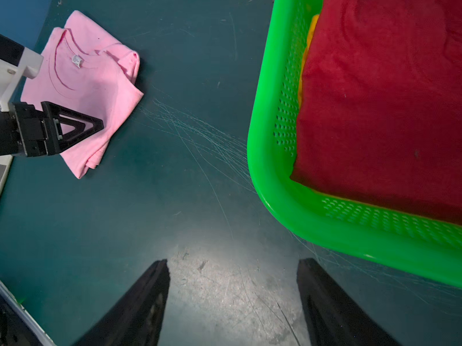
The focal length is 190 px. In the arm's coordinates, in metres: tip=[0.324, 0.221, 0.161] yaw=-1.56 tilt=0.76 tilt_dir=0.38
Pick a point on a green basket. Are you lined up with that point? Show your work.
Green basket: at (451, 254)
Where the gripper would land if it went straight down: (269, 242)
Offset right in the picture ≈ 0.120 m
Offset up in the picture ≈ 0.008 m (measured in the arm's xy plane; from this camera angle, the point appears below the landing spot)
Picture right, in the arm's axes = (cos(yaw), sin(yaw)) = (cos(-1.56), sin(-1.56)) = (0.011, -1.000)
Picture up, in the arm's axes = (-sin(yaw), cos(yaw)) = (1.000, 0.011)
Move = offset right · picture right + offset up · picture up = 0.120 · (0.011, -1.000) + 0.008 · (1.000, 0.011) = (0.009, -0.120) m
New position = tip + move = (0.324, 0.221) + (0.009, -0.120) = (0.333, 0.101) m
Distance to move = √(0.009² + (-0.120)²) = 0.120 m
Lined up (within 0.02 m)? 0.120 ≥ 0.02, so no
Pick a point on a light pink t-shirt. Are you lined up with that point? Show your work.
Light pink t-shirt: at (95, 89)
Where the gripper would land if it went straight down: (269, 242)
Offset right in the picture ≈ -0.316 m
Offset up in the picture ≈ 0.248 m
Picture right, in the arm's axes = (cos(yaw), sin(yaw)) = (cos(-1.56), sin(-1.56)) = (0.011, -1.000)
Picture up, in the arm's axes = (-sin(yaw), cos(yaw)) = (1.000, 0.011)
Move = offset right · picture right + offset up · picture up = -0.316 · (0.011, -1.000) + 0.248 · (1.000, 0.011) = (0.245, 0.319) m
New position = tip + move = (0.324, 0.221) + (0.245, 0.319) = (0.569, 0.540) m
Distance to move = √(0.245² + 0.319²) = 0.402 m
Lined up (within 0.02 m)? 0.402 ≥ 0.02, so no
